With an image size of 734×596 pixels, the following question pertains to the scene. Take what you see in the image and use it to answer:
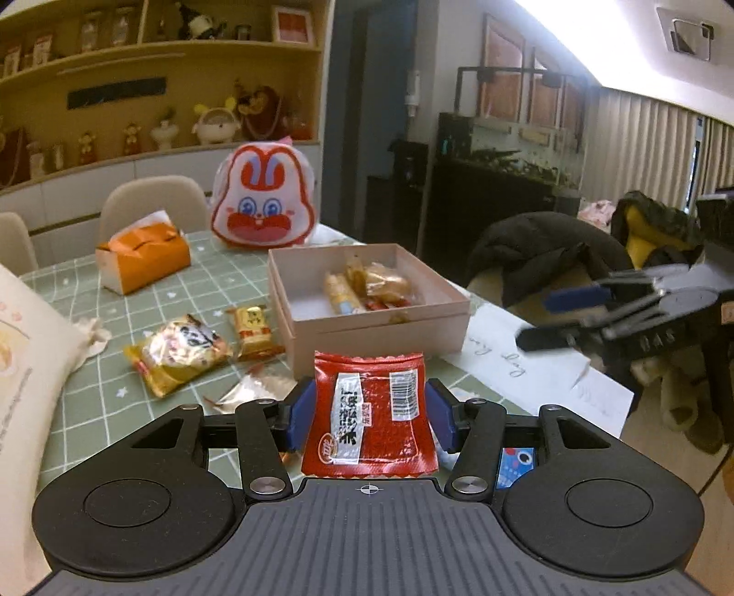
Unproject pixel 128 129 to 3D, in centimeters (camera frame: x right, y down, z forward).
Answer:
(-105.0, -76.8, 108.5)

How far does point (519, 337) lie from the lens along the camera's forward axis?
0.627 ft

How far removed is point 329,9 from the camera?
114.5 cm

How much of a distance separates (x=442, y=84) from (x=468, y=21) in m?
0.684

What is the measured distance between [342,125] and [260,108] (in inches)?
69.79

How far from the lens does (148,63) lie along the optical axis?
101.0 centimetres

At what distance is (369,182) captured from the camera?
7.950 ft

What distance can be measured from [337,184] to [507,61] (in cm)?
205.0

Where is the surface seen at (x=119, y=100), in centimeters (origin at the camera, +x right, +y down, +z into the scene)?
(-109.8, -89.9, 101.1)

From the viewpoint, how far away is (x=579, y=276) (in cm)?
63.9

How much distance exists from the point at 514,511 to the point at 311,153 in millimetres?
1611

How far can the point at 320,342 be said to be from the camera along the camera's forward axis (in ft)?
1.038

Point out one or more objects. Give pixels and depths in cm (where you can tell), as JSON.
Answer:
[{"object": "table", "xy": [138, 317], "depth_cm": 39.5}, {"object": "box", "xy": [367, 298], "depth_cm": 43.6}, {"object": "red packet", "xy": [372, 413]}, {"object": "small gold packet", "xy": [253, 333], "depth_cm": 35.9}]

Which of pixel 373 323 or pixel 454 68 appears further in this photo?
pixel 454 68

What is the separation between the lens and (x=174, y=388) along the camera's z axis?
293mm

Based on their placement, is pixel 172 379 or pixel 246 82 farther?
pixel 246 82

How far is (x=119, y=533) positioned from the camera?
38 millimetres

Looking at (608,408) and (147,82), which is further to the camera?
(147,82)
